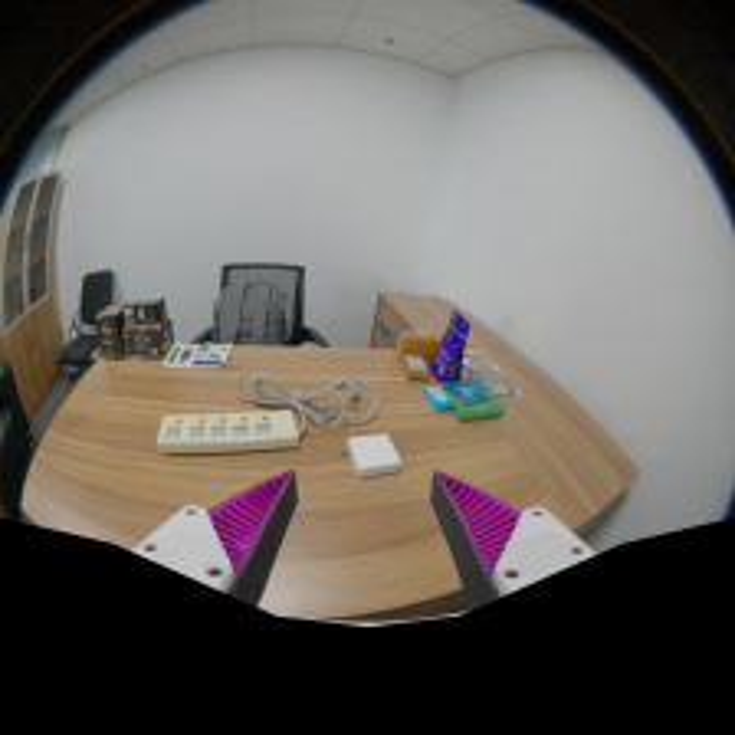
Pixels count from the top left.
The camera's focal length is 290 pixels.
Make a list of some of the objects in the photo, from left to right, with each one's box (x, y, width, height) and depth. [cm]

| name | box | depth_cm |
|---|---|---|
| cardboard box | [125, 318, 49, 43] | 59.7 |
| cardboard box | [125, 299, 42, 26] | 56.7 |
| white power strip | [158, 410, 141, 43] | 47.2 |
| white printed paper | [164, 341, 69, 27] | 69.4 |
| black office chair | [194, 262, 134, 86] | 114.3 |
| gray backpack | [213, 282, 79, 63] | 113.0 |
| white square adapter | [348, 433, 52, 43] | 48.3 |
| wooden cabinet | [371, 295, 39, 53] | 144.0 |
| cardboard box | [397, 331, 46, 33] | 86.2 |
| blue packet | [423, 384, 30, 26] | 69.4 |
| purple package | [430, 312, 39, 72] | 77.3 |
| green package | [440, 377, 65, 43] | 67.8 |

